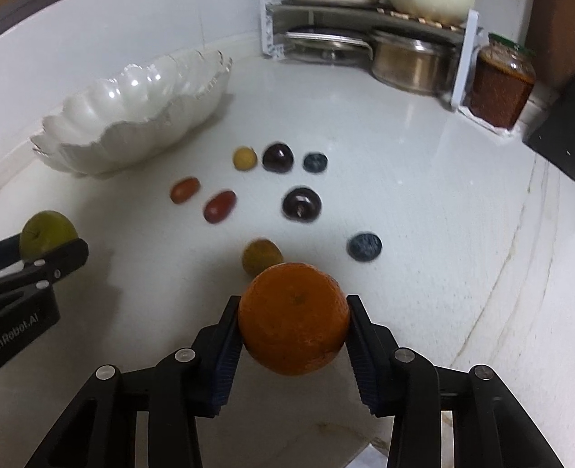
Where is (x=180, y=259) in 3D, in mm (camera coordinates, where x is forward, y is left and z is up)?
(191, 78, -19)

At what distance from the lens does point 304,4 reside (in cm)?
36.8

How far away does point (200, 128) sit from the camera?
31.7 cm

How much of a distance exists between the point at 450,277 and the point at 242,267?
0.15 m

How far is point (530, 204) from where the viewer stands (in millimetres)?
219

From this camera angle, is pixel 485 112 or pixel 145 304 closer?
pixel 145 304

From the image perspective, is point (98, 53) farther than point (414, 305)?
Yes

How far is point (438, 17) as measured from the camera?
0.941 ft

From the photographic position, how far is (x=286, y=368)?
0.09m

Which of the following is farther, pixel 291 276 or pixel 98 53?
pixel 98 53

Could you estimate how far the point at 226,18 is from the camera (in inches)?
17.37

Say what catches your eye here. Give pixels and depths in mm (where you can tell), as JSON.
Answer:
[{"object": "apple", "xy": [47, 233]}, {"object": "white scalloped bowl", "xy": [77, 133], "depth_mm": 307}, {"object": "orange", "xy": [296, 316], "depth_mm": 92}]

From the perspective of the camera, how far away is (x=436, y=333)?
14.7cm

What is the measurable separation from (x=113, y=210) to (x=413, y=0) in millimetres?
493

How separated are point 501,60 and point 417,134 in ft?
0.64

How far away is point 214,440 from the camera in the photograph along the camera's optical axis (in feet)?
0.38

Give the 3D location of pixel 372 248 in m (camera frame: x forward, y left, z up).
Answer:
(0.178, -0.056, -0.010)

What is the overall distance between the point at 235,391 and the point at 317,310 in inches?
3.23
